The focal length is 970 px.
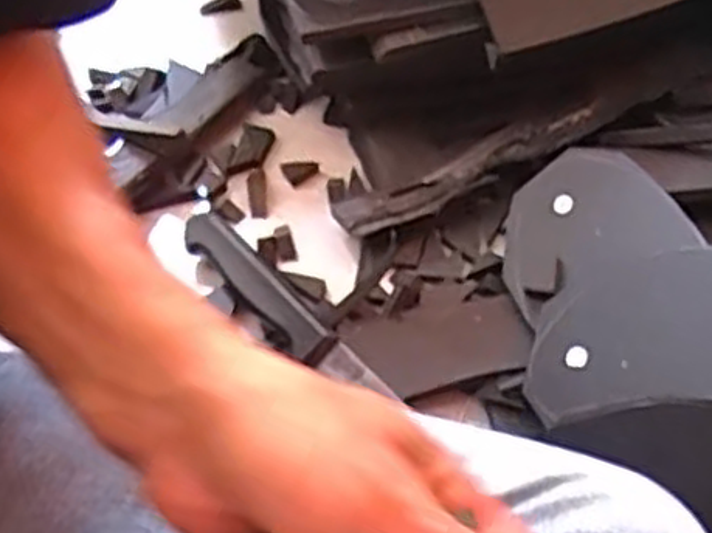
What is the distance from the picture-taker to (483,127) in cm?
61.1

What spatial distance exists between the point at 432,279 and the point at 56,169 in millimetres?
272

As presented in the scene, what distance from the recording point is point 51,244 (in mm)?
316

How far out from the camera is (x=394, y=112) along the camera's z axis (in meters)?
0.621

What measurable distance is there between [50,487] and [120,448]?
0.295ft

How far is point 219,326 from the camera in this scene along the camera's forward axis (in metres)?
0.301

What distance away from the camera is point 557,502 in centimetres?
35.2

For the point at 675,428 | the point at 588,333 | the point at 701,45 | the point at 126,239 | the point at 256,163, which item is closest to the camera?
the point at 126,239

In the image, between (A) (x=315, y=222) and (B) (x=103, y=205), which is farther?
(A) (x=315, y=222)

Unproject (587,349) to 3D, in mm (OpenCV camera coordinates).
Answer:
(115, 42, 475)

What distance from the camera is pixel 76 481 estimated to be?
1.264 ft

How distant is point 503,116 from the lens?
603 mm

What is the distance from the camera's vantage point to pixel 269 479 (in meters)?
0.276

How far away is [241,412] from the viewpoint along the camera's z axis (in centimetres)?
27.9

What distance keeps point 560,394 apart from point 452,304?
89mm

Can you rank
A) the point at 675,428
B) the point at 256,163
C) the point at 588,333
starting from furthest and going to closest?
1. the point at 256,163
2. the point at 588,333
3. the point at 675,428

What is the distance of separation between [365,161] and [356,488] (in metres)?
0.385

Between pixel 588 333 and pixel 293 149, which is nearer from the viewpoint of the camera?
pixel 588 333

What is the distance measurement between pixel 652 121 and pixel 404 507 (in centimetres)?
38.0

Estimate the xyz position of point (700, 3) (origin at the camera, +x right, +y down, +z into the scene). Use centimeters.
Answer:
(20.3, -15.6, 54.1)

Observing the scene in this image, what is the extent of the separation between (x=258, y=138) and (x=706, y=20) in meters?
0.294

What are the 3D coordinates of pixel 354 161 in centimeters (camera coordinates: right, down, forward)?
(0.0, -6.7, 62.6)
